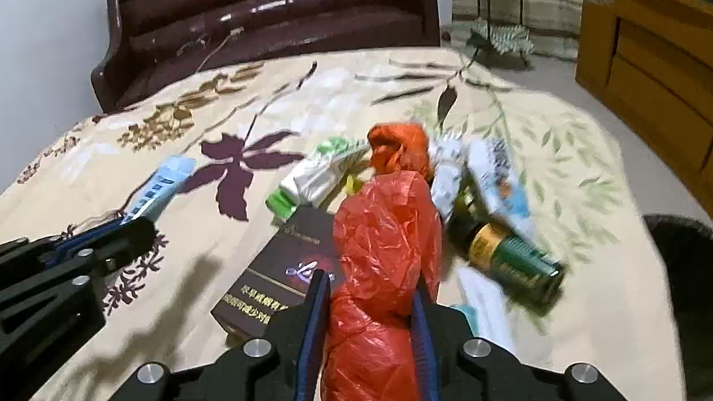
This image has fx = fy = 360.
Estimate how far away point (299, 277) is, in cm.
17.4
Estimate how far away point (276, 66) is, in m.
0.552
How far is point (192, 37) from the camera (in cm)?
176.9
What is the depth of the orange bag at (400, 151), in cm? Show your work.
Real size ≈ 3.6 cm
Opposite edges: (372, 151), (427, 151)
Apparent size = 427 - 372 = 55 px
Depth = focal length × real size / apparent size = 360 × 3.6 / 55 = 23.6 cm
